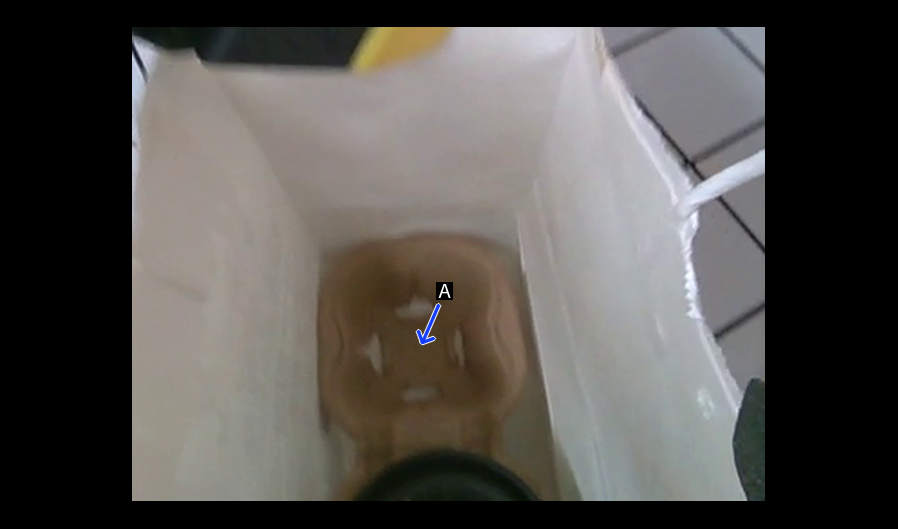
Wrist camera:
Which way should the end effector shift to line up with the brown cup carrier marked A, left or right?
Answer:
right
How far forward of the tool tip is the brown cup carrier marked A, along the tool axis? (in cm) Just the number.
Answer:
22.3
